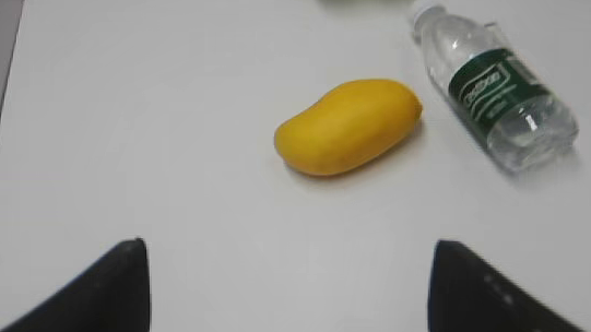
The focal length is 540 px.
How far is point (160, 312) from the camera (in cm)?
40.8
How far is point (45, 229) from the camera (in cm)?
47.5
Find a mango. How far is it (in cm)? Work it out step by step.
Position in the image: (363, 116)
Opposite edges: (291, 165), (406, 88)
Apparent size = sqrt((406 - 291)^2 + (165 - 88)^2) = 138 px
True size ≈ 10.8 cm
Depth = focal length * true size / apparent size = 540 * 10.8 / 138 = 42.3 cm
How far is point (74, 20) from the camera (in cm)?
63.4
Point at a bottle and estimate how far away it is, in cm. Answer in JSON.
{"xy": [520, 121], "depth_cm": 37.5}
